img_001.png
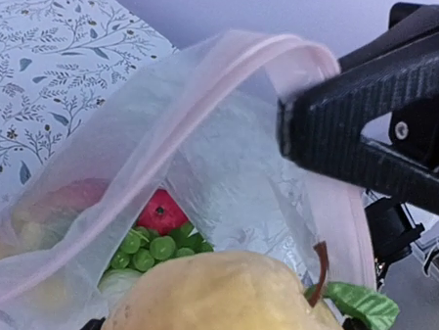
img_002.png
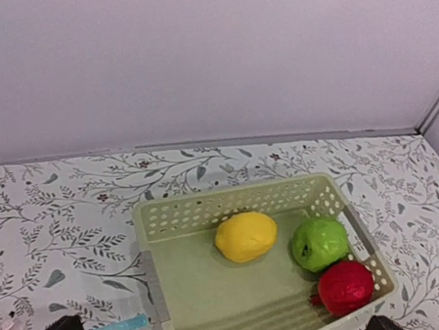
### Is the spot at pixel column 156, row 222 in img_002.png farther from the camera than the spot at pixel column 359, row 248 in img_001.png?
yep

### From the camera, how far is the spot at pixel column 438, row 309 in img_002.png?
17.3 in

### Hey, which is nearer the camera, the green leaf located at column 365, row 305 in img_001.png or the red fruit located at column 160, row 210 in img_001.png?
the green leaf

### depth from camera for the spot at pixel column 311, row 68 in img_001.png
2.5 in

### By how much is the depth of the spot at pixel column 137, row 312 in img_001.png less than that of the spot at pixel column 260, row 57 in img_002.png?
17.6 in

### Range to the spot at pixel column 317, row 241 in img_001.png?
3.5 in

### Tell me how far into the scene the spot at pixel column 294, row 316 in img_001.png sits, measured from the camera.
2.6 in

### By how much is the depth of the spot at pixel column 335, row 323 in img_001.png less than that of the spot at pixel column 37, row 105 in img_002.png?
14.4 in

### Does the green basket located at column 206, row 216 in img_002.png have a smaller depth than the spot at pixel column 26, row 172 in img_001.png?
nope

